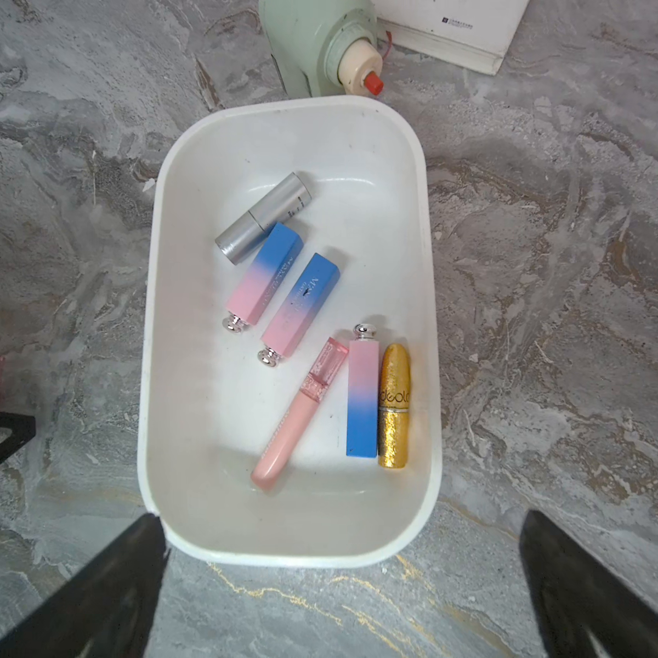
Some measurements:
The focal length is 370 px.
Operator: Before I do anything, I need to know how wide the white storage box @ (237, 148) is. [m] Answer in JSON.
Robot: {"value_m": 0.167}
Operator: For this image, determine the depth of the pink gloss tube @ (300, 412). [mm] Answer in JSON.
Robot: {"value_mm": 249}
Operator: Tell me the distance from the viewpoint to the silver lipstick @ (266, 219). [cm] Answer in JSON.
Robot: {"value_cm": 26.8}
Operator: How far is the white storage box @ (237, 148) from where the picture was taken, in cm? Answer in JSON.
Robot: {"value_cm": 25.6}
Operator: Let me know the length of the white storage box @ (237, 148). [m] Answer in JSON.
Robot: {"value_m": 0.249}
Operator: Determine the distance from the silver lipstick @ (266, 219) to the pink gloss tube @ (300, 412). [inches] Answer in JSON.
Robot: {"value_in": 5.1}
